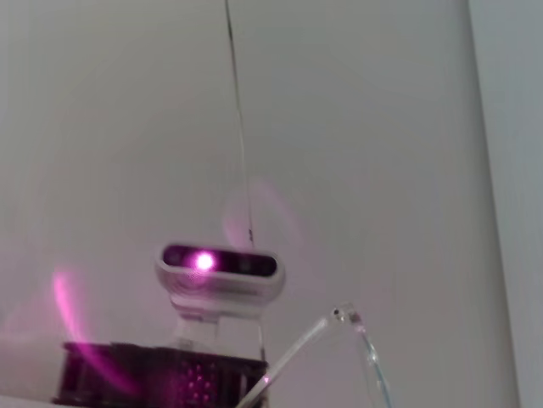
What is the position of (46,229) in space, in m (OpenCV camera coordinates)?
(-0.314, 0.033, 0.705)

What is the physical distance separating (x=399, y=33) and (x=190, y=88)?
12.33 inches

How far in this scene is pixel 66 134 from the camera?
0.710 m

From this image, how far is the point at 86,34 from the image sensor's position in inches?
28.08

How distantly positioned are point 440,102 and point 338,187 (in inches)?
7.75

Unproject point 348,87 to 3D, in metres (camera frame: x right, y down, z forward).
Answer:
(0.102, -0.171, 0.744)

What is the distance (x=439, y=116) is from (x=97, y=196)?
502mm

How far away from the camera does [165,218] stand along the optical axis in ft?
2.356

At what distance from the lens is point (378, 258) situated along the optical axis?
0.742 m

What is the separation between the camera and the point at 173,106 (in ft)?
2.367

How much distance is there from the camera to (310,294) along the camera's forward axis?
73.1 cm

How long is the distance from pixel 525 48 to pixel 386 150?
8.48 inches

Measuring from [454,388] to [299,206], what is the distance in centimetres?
34.4

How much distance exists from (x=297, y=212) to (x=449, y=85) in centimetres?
29.3

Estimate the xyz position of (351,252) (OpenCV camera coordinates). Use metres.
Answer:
(0.107, 0.068, 0.739)

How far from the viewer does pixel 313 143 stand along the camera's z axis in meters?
0.738

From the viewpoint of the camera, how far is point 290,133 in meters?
0.735

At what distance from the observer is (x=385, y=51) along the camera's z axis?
0.751 meters
